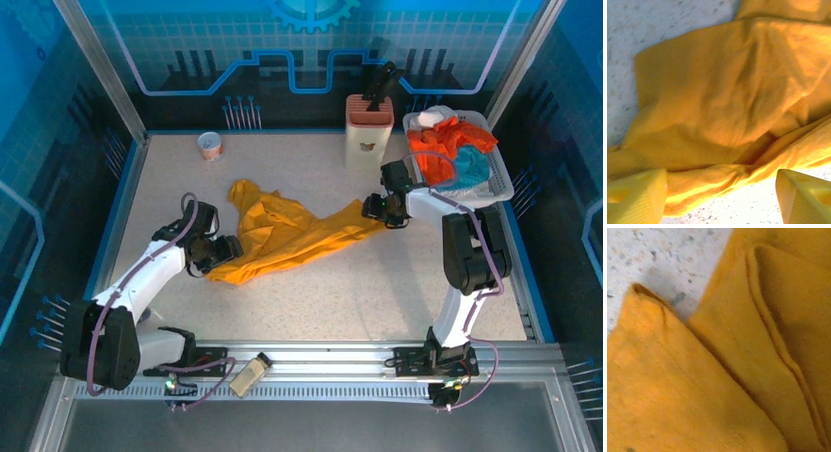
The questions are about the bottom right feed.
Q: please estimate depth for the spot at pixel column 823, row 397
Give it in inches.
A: 3.9 inches
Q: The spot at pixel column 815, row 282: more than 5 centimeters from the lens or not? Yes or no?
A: yes
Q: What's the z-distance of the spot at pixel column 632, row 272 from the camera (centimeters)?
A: 13.6 centimeters
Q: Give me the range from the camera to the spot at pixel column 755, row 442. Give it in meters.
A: 0.106 meters
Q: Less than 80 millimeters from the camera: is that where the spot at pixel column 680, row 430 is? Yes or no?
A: no
